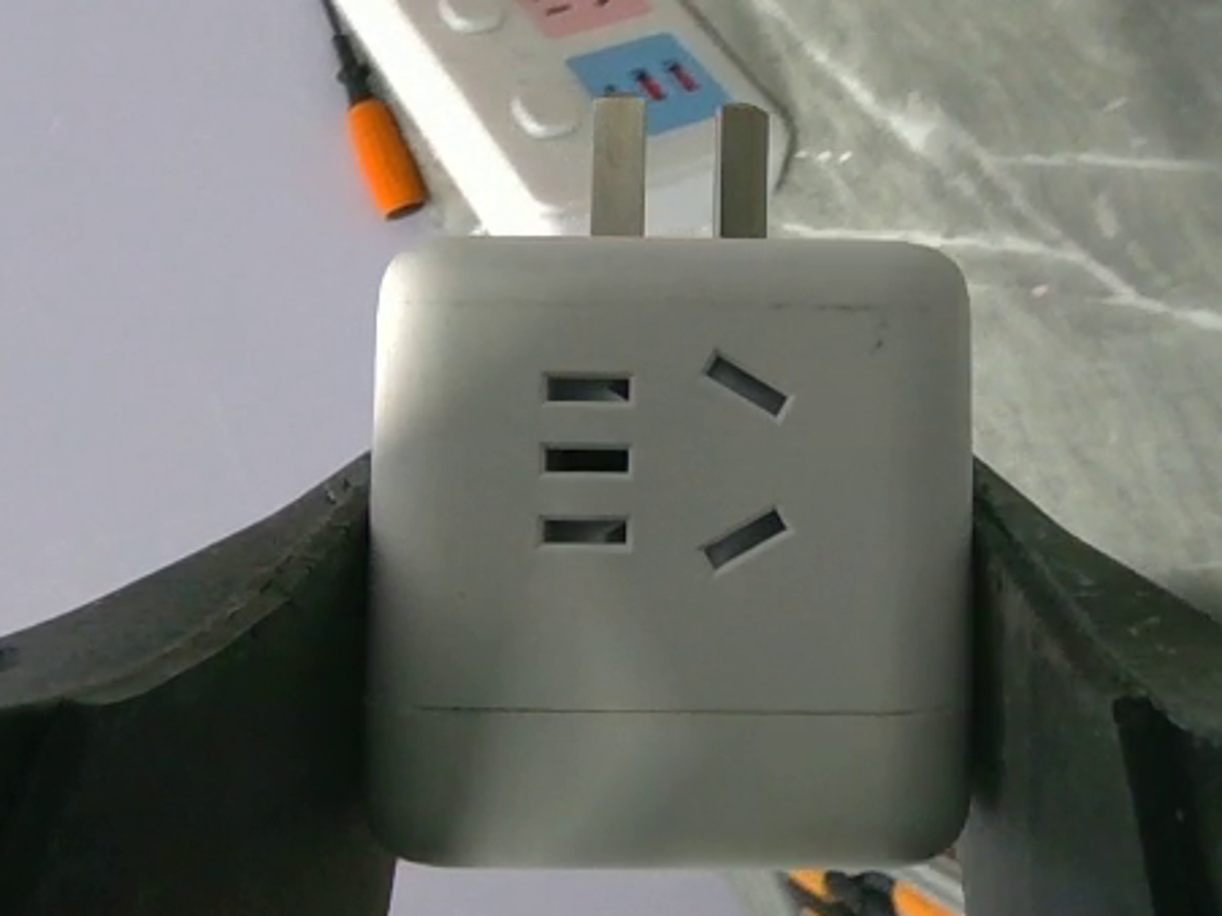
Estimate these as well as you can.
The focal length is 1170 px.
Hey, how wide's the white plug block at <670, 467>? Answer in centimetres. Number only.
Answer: 5.4
